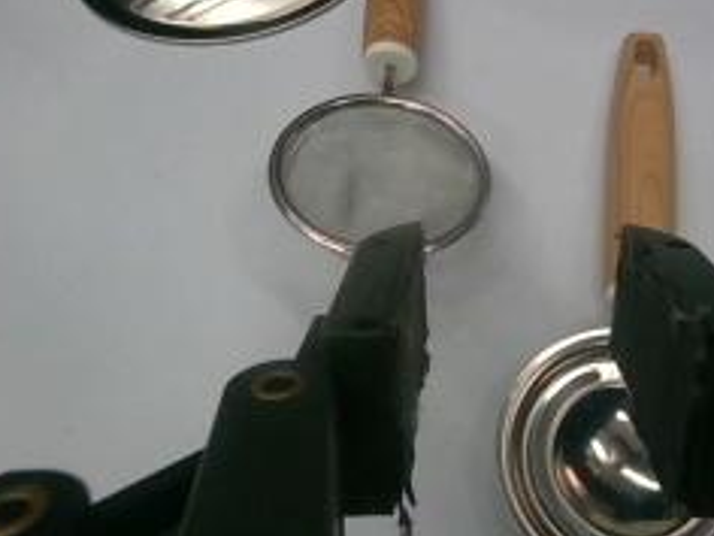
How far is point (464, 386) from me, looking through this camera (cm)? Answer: Somewhere near 20.0 centimeters.
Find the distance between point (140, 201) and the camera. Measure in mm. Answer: It's about 251 millimeters away.
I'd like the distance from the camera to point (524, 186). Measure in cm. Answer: Approximately 23.1 centimeters.
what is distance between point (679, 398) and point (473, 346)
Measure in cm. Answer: It comes to 13.2 centimeters.
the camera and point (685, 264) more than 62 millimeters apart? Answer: Yes.
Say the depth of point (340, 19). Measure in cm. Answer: Point (340, 19) sits about 28.5 centimeters away.
